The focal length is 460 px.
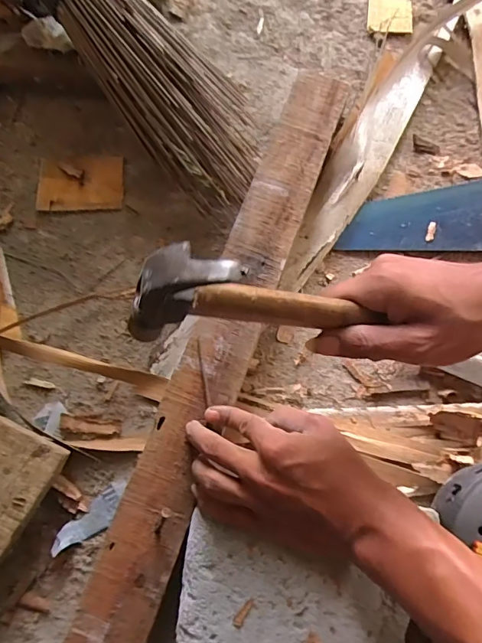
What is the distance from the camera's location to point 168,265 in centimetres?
22.5

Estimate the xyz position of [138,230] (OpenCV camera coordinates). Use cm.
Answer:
(-10.9, -9.7, 48.9)

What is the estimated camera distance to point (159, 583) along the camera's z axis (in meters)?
0.356

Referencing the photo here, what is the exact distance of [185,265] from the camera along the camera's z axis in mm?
223

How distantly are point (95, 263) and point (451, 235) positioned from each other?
1.232 feet

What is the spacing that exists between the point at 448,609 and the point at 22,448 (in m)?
0.326

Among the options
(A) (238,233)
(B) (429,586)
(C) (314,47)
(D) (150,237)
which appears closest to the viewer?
(B) (429,586)

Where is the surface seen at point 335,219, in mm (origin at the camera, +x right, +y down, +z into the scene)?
(99, -107, 479)

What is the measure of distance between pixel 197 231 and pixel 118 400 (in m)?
0.192

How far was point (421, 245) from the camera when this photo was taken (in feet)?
1.586

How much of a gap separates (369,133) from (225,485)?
39.3 centimetres

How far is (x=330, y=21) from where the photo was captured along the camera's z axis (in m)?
0.579

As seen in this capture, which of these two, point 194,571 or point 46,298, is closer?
point 194,571

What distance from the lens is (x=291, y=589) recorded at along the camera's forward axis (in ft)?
1.094

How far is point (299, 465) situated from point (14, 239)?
37.2 cm

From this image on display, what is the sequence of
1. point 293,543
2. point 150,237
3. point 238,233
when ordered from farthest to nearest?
1. point 150,237
2. point 238,233
3. point 293,543

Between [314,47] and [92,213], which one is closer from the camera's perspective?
[92,213]

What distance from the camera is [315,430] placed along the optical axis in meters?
0.344

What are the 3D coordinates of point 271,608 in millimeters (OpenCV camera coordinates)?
(22, 207, 331)

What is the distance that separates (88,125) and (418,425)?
47.9cm

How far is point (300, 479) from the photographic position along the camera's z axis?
0.313 metres

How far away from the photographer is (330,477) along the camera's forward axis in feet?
1.025

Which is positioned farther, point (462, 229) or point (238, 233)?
point (462, 229)
